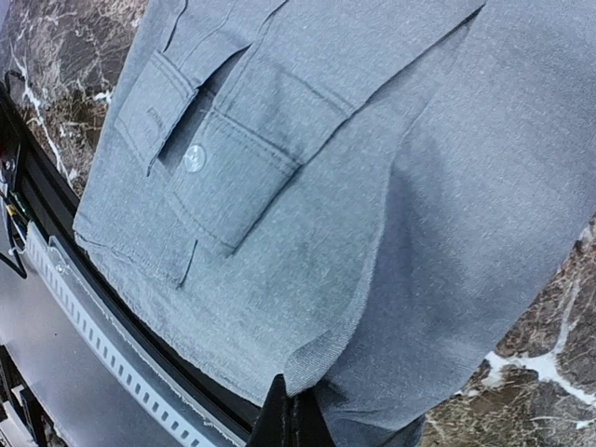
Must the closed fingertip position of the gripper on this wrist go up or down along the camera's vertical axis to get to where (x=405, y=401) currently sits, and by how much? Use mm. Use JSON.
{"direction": "down", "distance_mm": 23}

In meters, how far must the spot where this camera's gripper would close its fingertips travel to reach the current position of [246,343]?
0.056

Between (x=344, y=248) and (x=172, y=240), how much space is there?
0.089 meters

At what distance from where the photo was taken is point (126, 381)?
0.741ft

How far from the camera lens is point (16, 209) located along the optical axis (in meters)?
0.259

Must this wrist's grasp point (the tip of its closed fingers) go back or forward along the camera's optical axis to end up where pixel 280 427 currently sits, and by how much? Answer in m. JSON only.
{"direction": "back", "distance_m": 0.030}

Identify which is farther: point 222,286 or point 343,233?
point 222,286

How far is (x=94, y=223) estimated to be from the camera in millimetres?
179

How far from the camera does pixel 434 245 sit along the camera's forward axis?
109 mm

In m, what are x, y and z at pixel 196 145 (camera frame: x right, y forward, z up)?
(-0.040, 0.130, 0.034)

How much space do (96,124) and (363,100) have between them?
7.27 inches

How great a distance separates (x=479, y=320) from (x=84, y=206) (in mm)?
232

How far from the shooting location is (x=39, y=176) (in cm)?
24.0

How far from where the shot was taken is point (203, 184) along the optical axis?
13.2 centimetres

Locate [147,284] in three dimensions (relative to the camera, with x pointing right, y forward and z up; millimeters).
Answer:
(-81, 168, -35)

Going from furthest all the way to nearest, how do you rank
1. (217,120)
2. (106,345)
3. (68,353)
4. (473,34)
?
(68,353)
(106,345)
(217,120)
(473,34)

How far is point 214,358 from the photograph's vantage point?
156mm

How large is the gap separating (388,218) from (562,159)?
0.238ft

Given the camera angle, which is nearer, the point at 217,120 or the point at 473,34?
the point at 473,34

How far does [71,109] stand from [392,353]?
0.896ft

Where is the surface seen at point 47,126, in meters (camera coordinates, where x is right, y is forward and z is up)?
(-0.219, 0.223, 0.089)

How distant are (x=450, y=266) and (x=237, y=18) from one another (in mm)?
142

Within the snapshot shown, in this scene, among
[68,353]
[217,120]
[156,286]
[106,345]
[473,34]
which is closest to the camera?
[473,34]

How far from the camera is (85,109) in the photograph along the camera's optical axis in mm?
195

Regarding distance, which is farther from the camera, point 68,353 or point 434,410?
point 68,353

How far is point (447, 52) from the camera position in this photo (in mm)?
100

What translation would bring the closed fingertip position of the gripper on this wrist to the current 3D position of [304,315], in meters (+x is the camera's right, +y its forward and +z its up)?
(0.006, 0.039, 0.013)
